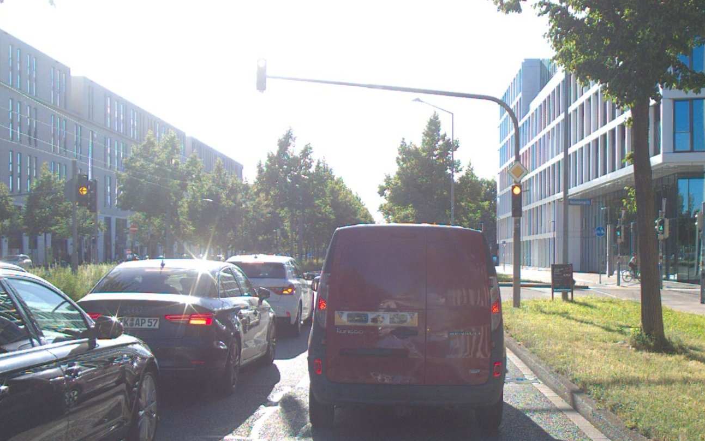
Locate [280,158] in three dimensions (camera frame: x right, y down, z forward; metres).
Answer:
(-5.52, -4.58, 68.91)

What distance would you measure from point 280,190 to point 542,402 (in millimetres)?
61014

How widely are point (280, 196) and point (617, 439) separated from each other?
6311cm

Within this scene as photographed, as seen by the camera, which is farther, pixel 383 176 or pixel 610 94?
pixel 383 176

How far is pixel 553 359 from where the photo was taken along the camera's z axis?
11.8 metres

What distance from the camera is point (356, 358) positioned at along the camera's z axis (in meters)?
7.54

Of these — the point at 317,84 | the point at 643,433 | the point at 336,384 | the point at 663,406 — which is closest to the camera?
the point at 643,433

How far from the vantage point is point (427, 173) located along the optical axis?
6619 cm

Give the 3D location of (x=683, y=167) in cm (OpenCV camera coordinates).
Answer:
(1916, -297, 4986)

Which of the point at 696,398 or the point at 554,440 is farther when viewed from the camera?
the point at 696,398

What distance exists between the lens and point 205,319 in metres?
9.17

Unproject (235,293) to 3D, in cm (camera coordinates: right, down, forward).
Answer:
(-135, 81, 1035)

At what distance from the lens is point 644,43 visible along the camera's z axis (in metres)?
12.8

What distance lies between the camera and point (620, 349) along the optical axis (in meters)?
12.7

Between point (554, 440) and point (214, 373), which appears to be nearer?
point (554, 440)

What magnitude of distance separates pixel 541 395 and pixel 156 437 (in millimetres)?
4639

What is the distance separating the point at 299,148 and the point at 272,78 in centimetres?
4551

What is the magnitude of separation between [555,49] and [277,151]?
56.1 metres

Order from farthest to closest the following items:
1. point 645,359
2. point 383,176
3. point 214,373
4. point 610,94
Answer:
point 383,176, point 610,94, point 645,359, point 214,373

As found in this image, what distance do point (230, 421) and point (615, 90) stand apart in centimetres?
844

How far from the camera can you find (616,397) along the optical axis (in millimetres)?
8454

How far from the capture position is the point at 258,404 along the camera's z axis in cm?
904

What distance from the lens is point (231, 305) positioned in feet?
31.6
